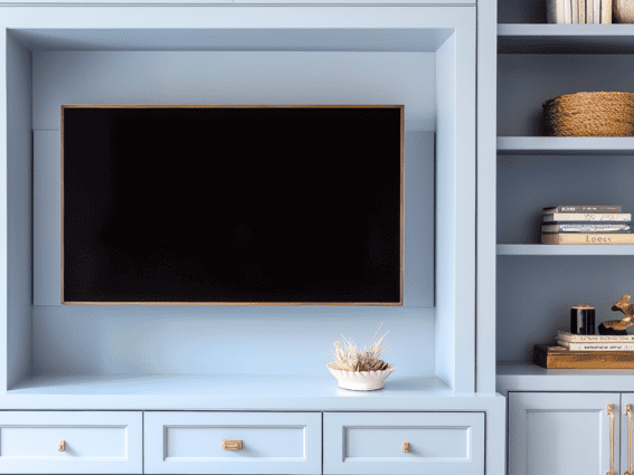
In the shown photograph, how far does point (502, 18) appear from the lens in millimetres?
3139

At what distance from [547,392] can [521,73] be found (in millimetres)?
1217

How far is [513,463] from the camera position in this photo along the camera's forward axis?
2791mm

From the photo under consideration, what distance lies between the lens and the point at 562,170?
10.4 ft

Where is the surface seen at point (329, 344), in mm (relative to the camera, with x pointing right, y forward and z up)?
(43, 3056, -411)

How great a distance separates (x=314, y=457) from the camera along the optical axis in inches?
103

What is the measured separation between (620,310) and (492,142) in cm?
89

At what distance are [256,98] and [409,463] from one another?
55.6 inches

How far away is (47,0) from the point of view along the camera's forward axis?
8.22 feet

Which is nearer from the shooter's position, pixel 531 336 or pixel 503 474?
pixel 503 474

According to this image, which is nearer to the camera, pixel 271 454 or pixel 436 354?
pixel 271 454

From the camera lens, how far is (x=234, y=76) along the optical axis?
9.74ft

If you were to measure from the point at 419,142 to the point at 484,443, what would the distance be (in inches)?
43.4

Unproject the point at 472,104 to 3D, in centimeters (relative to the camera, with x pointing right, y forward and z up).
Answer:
(51, 268, 44)

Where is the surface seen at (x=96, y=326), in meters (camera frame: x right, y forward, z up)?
(-0.85, 2.99, -0.35)

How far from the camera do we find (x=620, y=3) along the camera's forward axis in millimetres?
2870

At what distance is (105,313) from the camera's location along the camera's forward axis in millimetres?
2983

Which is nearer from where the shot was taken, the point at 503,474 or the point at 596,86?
the point at 503,474

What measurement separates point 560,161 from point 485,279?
2.41ft

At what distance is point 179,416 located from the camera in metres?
2.58

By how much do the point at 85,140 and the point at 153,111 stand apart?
0.88 feet
